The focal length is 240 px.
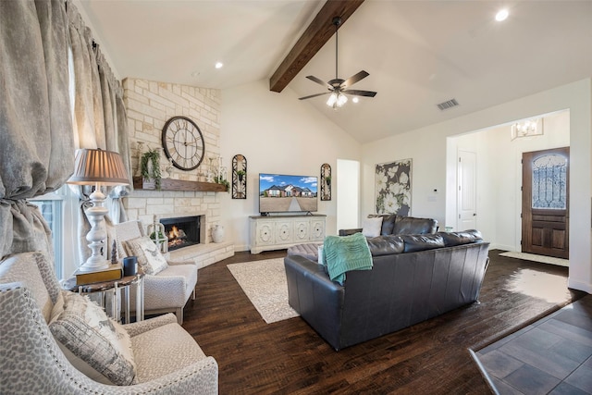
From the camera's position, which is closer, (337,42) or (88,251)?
(88,251)

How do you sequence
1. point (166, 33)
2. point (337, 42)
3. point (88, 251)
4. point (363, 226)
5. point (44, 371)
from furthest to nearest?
point (363, 226) → point (337, 42) → point (166, 33) → point (88, 251) → point (44, 371)

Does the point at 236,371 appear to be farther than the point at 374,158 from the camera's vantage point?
No

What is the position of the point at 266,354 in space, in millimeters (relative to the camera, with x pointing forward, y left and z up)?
(1940, 237, -1278)

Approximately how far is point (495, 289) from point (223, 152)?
5334 millimetres

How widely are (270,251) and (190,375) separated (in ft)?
15.3

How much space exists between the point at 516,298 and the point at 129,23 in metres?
5.57

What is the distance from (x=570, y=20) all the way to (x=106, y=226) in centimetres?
561

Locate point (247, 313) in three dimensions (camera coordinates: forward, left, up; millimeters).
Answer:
(2609, 531, -1263)

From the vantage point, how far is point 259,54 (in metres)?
4.30

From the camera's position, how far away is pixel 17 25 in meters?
1.22

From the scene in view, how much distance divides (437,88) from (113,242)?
536 centimetres

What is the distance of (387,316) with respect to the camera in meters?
2.15

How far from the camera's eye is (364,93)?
3.50 m

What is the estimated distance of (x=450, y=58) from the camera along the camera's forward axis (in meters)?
3.73

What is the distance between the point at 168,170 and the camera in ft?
13.2

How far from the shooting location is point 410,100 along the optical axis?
16.0 feet

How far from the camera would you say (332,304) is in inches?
76.1

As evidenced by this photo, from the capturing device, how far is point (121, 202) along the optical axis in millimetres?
3182

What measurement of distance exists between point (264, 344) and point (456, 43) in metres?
4.61

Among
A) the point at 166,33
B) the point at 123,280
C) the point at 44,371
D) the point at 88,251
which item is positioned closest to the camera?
the point at 44,371

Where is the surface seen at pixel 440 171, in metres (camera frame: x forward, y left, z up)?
(5.05, -3.06, 0.55)

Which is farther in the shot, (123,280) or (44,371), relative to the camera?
(123,280)
